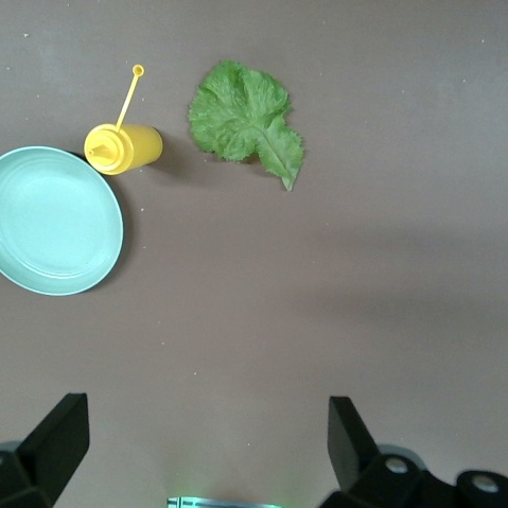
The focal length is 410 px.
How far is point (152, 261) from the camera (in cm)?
57.0
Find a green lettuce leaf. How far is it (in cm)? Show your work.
Location: (240, 106)
Edge pixels: (196, 94), (301, 142)
Apparent size = √((301 - 196)² + (142 - 94)²) = 115 px
Physical size ≈ 14.2 cm
Depth = focal length × physical size / apparent size = 410 × 14.2 / 115 = 50.6 cm
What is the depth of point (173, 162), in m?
0.531
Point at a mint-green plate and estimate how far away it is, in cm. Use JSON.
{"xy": [47, 212], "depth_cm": 54.7}
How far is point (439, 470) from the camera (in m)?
0.654
